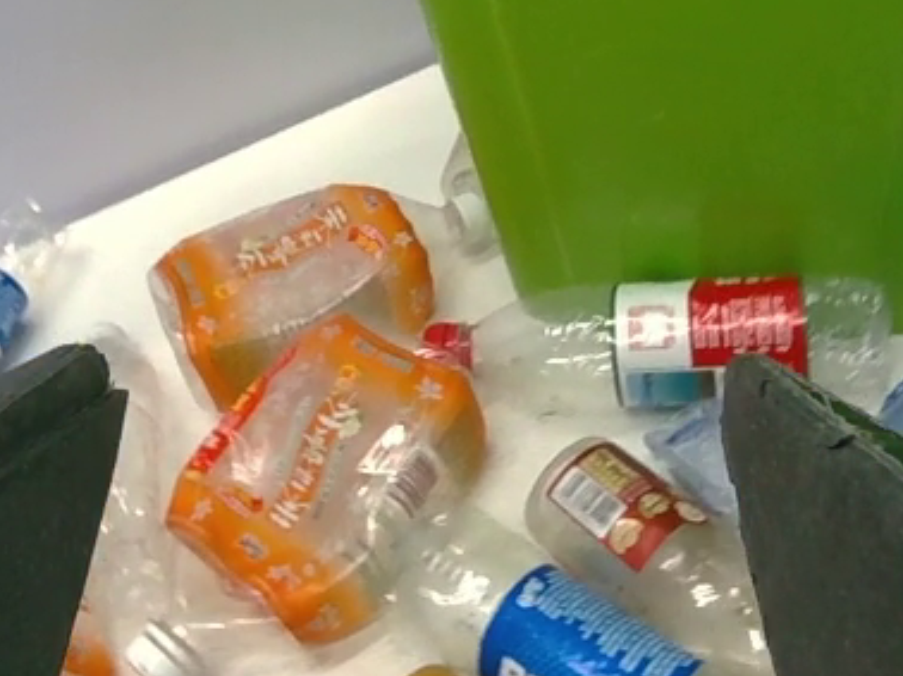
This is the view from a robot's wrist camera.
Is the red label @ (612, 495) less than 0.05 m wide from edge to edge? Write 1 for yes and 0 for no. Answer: 1
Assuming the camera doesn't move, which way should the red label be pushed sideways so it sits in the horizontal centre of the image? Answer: left
